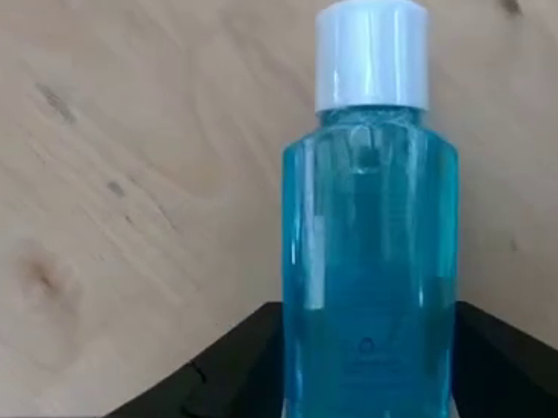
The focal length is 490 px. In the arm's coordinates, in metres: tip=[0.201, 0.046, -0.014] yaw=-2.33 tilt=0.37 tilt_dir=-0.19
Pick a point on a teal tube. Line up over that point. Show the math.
Teal tube: at (367, 295)
Spot straight below the gripper: (364, 318)
Gap right in the image ~ 0.002 m
Gap up in the image ~ 0.008 m
Image right, in the arm's axes = (cos(yaw), sin(yaw)) = (cos(-2.33), sin(-2.33)) = (-0.688, -0.725)
Image up, in the arm's axes = (-sin(yaw), cos(yaw)) = (0.725, -0.688)
Move = gap right * image right + gap up * image up = 0.002 * (-0.688, -0.725) + 0.008 * (0.725, -0.688) = (0.004, -0.007) m
Target = tip + move = (0.201, 0.046) + (0.004, -0.007) = (0.205, 0.039) m
Distance to move = sqrt(0.004**2 + (-0.007)**2) = 0.008 m
Lined up before moving (within 0.02 m)? 0.008 < 0.02, so yes
